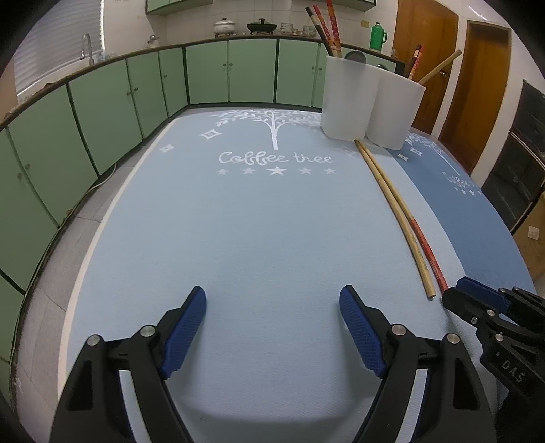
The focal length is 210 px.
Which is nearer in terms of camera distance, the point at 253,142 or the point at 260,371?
the point at 260,371

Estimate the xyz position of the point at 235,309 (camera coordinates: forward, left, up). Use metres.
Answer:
(0.120, 0.022, -0.047)

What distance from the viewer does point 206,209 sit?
0.564 feet

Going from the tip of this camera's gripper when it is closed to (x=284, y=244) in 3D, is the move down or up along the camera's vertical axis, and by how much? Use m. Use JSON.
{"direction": "up", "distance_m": 0.025}

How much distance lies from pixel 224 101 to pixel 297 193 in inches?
85.20

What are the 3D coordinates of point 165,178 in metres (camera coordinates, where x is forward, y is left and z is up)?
(0.199, 0.116, 0.057)

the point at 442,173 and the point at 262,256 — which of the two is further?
the point at 442,173

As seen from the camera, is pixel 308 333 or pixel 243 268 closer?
pixel 308 333

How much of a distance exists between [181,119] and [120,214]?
242 millimetres

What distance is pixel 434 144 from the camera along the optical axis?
1.111ft

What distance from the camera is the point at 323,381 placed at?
0.092 meters

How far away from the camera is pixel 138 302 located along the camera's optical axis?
115 mm

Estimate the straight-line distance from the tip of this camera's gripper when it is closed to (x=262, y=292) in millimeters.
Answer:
8

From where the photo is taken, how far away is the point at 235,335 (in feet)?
0.359

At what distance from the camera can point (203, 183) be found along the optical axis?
194 millimetres

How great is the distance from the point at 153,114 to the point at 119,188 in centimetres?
78.6

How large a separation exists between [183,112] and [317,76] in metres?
1.399

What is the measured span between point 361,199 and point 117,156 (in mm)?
1540

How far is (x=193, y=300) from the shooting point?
0.327 ft

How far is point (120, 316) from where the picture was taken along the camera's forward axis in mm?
106

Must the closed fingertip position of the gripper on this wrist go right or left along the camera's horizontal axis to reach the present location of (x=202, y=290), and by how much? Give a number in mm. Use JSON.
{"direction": "left", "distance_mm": 41}

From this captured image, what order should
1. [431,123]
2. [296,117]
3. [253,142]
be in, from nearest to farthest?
[253,142] < [296,117] < [431,123]

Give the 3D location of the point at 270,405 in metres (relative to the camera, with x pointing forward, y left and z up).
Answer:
(0.083, 0.001, -0.093)

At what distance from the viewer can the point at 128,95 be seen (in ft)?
3.131

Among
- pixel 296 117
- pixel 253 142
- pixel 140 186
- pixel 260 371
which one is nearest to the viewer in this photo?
pixel 260 371

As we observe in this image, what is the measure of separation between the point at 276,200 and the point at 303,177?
0.153 feet

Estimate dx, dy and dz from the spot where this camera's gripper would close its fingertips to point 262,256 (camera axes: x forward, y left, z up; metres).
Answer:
(0.015, 0.007, 0.018)
